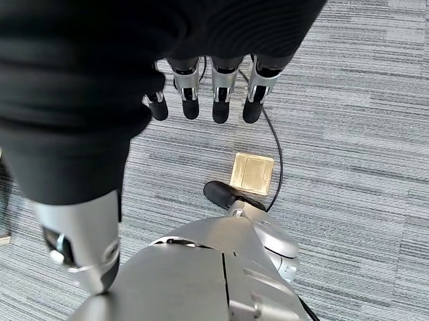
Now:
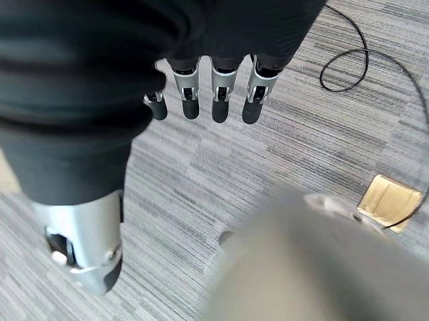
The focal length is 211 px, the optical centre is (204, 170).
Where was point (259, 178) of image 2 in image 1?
[148, 185]
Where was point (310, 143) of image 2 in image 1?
[180, 142]
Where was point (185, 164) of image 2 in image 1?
hidden
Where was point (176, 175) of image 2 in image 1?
hidden
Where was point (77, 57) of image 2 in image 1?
on the gripper
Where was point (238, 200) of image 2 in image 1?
[136, 212]
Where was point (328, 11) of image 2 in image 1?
hidden
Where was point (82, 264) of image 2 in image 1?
on the gripper
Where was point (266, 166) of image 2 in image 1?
[151, 173]
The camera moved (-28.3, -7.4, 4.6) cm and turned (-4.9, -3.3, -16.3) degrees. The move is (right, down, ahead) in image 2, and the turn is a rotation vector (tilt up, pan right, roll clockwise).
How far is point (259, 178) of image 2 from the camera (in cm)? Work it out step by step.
Same point in image 1: (148, 185)
Lens distortion: small
Without the rotation = (148, 185) rotated by (4.9, 3.3, 16.3) degrees = (161, 153)
Disparity in x = 161 - 259 = -98 px
Pixels from centre = 161 - 204 = -43 px
Depth = (focal length * move right - pixels from centre * move ahead) / disparity = (211 * (-28.3) - (-43) * 4.6) / (-98) = (-5971.3 - (-197.8)) / (-98) = -5773.5 / (-98) = 58.9 cm
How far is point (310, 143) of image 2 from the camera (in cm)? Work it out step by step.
Same point in image 1: (180, 142)
Lens distortion: small
Without the rotation = (180, 142) rotated by (4.9, 3.3, 16.3) degrees = (203, 120)
Disparity in x = 203 - 310 = -107 px
Pixels from centre = 203 - 204 = -1 px
Depth = (focal length * move right - pixels from centre * move ahead) / disparity = (211 * (-28.3) - (-1) * 4.6) / (-107) = (-5971.3 - (-4.6)) / (-107) = -5966.7 / (-107) = 55.8 cm
